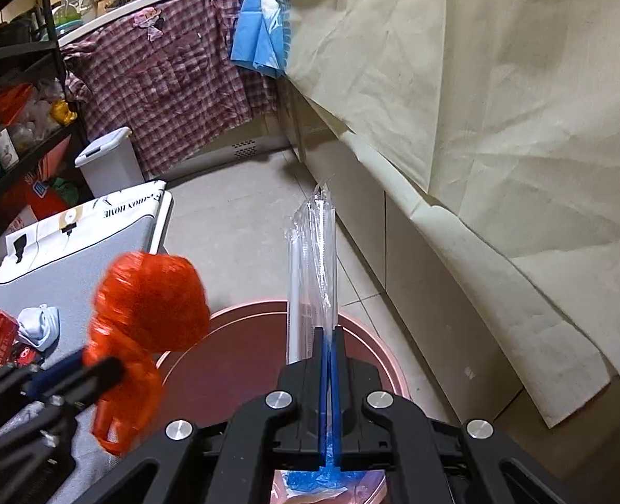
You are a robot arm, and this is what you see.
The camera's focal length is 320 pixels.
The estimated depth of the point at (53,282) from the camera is 374 mm.
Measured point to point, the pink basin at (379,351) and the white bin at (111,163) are 1101 mm apart.
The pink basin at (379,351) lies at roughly 273 mm from the camera.
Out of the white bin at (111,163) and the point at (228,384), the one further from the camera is the white bin at (111,163).
